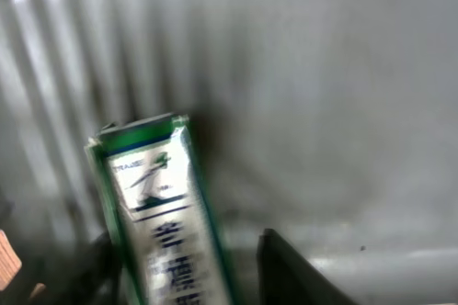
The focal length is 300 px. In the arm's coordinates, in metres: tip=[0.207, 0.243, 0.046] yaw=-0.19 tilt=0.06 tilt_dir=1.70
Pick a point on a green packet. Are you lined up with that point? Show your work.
Green packet: pixel (159, 218)
Spot straight below the gripper: (189, 245)
Error right in the image: about -0.007 m
Error up in the image: about 0.017 m
Image right, in the arm's axes = (cos(yaw), sin(yaw)) = (cos(-0.19), sin(-0.19)) = (0.982, -0.189)
Image up, in the arm's axes = (-sin(yaw), cos(yaw)) = (0.189, 0.982)
Move = error right * image right + error up * image up = -0.007 * (0.982, -0.189) + 0.017 * (0.189, 0.982) = (-0.004, 0.018) m
Goal = tip + move = (0.207, 0.243) + (-0.004, 0.018) = (0.203, 0.261) m
Length of the move = sqrt((-0.004)^2 + 0.018^2) = 0.018 m
Lined up (within 0.02 m)? 0.018 < 0.02, so yes
